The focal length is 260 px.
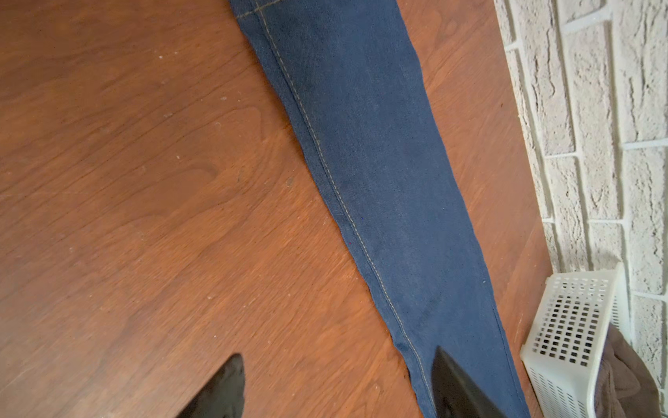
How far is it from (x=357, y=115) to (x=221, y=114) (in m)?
0.113

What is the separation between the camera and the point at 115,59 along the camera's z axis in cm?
14.2

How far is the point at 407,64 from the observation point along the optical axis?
266 millimetres

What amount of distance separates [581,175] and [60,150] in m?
0.622

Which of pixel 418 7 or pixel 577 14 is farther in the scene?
pixel 577 14

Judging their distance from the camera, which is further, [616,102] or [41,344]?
[616,102]

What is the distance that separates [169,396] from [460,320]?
327mm

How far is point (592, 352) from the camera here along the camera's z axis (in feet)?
1.313

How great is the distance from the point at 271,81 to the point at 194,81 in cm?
4.8

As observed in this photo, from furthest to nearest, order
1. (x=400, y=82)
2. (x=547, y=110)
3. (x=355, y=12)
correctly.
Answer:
(x=547, y=110), (x=400, y=82), (x=355, y=12)

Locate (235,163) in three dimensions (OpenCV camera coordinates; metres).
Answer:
(-0.065, -0.028, 0.178)

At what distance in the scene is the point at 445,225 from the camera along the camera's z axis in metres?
0.317

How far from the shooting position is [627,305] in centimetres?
52.3

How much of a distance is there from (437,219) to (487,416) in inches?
10.29

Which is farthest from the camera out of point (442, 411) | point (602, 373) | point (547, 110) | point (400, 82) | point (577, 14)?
point (602, 373)

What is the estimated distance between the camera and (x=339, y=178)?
0.225 m

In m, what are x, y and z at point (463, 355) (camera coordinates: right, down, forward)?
(0.174, 0.184, 0.351)

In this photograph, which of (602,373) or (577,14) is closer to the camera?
(577,14)

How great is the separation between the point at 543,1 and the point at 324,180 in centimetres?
37.9

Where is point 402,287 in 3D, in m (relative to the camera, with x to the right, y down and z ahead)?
(0.071, 0.077, 0.274)

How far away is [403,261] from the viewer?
27.5 cm

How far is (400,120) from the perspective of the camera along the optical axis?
0.266 metres

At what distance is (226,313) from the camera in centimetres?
17.8
